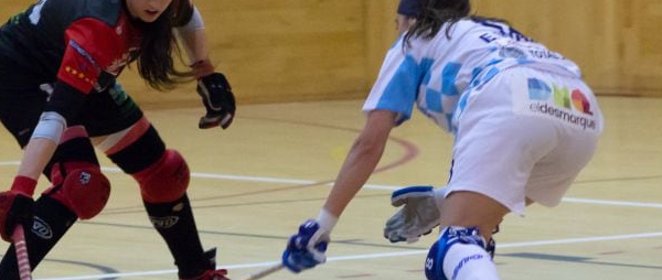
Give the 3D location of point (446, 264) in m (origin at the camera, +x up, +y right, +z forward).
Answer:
(-0.34, 0.31, 9.39)

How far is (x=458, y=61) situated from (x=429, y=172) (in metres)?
11.2

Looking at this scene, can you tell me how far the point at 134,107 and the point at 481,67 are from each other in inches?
103

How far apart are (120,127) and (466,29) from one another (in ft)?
7.77

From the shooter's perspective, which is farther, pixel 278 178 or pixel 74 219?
pixel 278 178

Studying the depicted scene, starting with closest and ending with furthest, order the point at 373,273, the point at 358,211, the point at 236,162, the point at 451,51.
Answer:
the point at 451,51
the point at 373,273
the point at 358,211
the point at 236,162

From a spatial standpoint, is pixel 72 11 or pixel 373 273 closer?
pixel 72 11

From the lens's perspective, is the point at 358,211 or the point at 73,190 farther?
the point at 358,211

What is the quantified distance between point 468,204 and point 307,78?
66.4ft

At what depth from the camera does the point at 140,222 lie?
1772 cm

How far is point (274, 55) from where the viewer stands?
2928 cm

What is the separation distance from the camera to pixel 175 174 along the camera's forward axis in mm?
12281

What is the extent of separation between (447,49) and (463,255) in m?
0.81

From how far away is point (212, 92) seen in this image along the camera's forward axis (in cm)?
1184

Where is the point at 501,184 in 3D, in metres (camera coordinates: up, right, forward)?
(-0.12, 0.47, 9.47)

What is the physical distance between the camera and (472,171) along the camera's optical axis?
31.1ft

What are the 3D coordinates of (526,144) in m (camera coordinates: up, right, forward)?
(-0.01, 0.54, 9.51)

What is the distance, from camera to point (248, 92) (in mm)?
29120

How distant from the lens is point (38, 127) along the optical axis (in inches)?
422

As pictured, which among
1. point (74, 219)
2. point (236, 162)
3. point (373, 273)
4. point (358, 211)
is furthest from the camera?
point (236, 162)

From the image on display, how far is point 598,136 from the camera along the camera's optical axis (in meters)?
9.98

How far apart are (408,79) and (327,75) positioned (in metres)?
20.2

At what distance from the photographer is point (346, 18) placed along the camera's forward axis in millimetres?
30164
